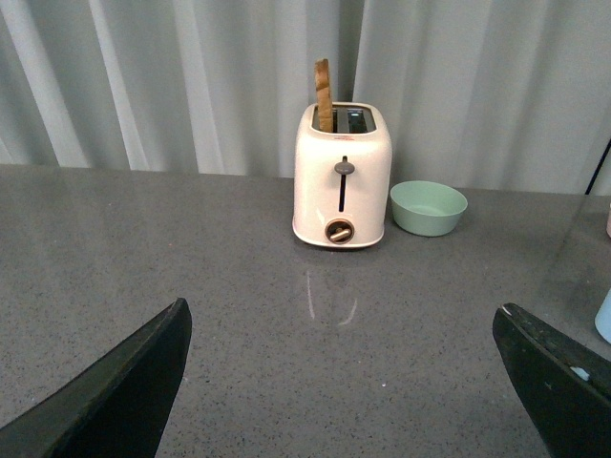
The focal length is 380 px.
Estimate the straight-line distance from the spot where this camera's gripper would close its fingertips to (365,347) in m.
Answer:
0.320

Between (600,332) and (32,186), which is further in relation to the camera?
(32,186)

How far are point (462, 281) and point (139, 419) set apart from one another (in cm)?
48.7

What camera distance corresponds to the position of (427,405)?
0.346 metres

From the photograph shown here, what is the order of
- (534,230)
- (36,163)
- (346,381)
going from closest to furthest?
(346,381) → (534,230) → (36,163)

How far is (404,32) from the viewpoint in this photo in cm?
61.5

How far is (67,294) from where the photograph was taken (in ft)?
1.551

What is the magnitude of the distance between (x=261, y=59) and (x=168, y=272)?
0.409 metres

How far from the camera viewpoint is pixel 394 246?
56.6 cm

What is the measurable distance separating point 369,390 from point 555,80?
1.974 feet

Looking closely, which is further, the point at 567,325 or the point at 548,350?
the point at 567,325

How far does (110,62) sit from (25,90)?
0.223 metres

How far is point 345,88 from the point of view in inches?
26.78

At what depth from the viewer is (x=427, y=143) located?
69.9 cm

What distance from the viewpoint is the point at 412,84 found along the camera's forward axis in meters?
0.657

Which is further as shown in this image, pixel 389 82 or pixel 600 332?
pixel 389 82

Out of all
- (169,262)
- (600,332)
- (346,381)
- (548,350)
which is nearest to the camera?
(548,350)

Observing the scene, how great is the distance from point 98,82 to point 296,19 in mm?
399

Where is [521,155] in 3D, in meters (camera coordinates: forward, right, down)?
(0.703, 0.403, -0.148)

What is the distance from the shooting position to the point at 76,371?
374 millimetres

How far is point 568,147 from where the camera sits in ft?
2.234

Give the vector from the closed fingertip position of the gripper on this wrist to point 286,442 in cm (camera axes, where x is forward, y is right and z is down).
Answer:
(21.4, -2.4, 15.2)

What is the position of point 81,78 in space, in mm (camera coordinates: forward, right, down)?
(724, -429, -299)

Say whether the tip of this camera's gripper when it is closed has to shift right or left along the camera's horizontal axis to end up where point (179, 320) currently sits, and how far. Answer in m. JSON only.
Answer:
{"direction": "left", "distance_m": 0.039}

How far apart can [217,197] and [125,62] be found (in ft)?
0.942

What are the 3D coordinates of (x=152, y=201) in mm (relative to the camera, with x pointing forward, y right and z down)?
(691, -278, -59)

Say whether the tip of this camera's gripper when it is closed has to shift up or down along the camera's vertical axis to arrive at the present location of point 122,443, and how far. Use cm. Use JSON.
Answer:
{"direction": "down", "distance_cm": 1.8}
